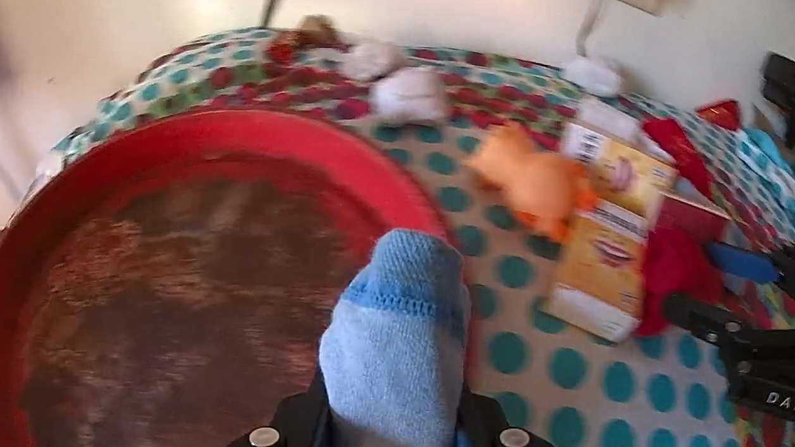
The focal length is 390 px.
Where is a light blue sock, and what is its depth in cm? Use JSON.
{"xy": [395, 361], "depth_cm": 8.2}
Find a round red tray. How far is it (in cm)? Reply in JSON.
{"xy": [78, 214], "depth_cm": 23.4}
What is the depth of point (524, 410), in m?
0.176
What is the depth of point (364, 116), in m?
0.315
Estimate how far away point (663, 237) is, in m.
0.184
